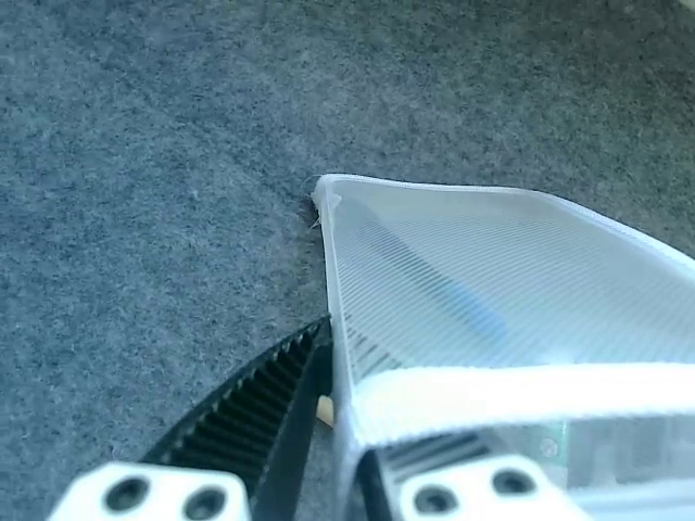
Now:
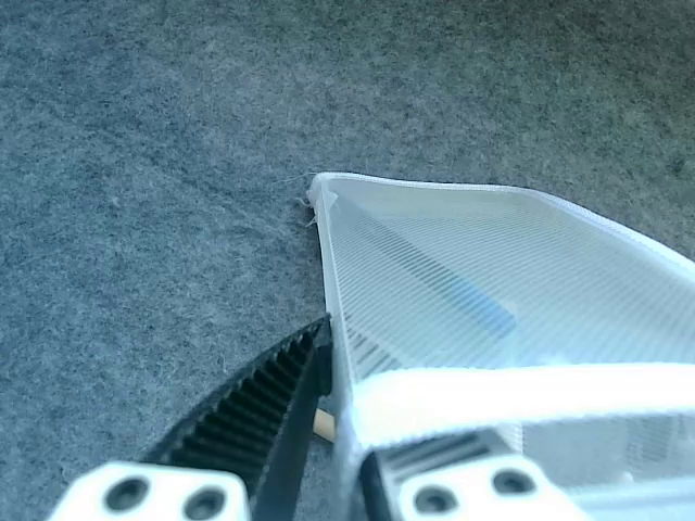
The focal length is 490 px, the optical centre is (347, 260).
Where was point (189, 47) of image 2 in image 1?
[284, 53]
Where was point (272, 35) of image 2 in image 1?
[364, 52]
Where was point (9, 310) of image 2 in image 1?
[82, 286]
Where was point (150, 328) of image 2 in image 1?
[213, 322]
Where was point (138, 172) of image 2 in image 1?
[220, 168]
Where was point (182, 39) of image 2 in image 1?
[278, 45]
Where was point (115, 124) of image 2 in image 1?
[205, 119]
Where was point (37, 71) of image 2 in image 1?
[138, 57]
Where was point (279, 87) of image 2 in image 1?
[365, 104]
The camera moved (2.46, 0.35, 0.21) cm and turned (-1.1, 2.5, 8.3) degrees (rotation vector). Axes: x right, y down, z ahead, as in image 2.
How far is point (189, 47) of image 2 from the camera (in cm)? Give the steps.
Match in image 1: (284, 53)
Lens distortion: small
Corrected for the turn = (284, 53) rotated by (1.1, -2.5, -8.3) degrees = (231, 53)
Disparity in x = 231 - 189 = 42 px
Pixels from centre = 231 - 347 = -116 px
Depth = (focal length × move right - pixels from centre × move ahead) / disparity = (490 × 2.46 - (-116) × 0.21) / 42 = (1205.4 - (-24.36)) / 42 = 1229.76 / 42 = 29.3 cm
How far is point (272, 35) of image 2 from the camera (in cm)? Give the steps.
Match in image 1: (364, 52)
Lens distortion: small
Corrected for the turn = (364, 52) rotated by (1.1, -2.5, -8.3) degrees = (312, 42)
Disparity in x = 312 - 272 = 40 px
Pixels from centre = 312 - 347 = -35 px
Depth = (focal length × move right - pixels from centre × move ahead) / disparity = (490 × 2.46 - (-35) × 0.21) / 40 = (1205.4 - (-7.35)) / 40 = 1212.75 / 40 = 30.3 cm
